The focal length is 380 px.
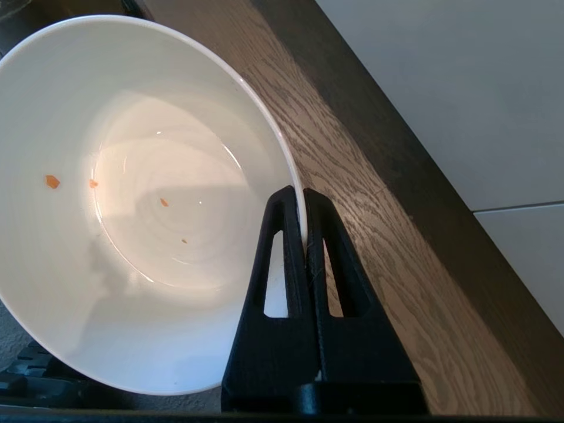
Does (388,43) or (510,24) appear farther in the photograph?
(388,43)

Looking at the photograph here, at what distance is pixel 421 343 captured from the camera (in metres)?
0.636

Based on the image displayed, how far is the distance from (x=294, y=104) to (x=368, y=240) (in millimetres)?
265

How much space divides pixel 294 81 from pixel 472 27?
36.4cm

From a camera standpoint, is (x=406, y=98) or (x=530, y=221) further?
(x=406, y=98)

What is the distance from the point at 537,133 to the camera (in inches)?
13.80

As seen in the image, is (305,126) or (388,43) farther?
(305,126)

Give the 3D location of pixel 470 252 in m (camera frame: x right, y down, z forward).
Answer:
(0.316, 0.069, 0.649)

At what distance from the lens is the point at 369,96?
2.189 ft

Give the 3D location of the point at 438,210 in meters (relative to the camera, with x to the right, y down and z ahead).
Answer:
(0.264, -0.001, 0.652)

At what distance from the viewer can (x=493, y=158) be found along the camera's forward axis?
1.406ft

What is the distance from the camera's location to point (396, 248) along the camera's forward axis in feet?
2.121

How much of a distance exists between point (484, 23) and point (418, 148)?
34.3 centimetres

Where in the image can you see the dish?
[127, 200]

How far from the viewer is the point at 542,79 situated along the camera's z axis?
0.311 meters

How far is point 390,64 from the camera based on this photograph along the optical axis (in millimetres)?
494

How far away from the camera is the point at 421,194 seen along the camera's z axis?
0.654m

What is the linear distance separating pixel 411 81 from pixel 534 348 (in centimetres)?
49.3
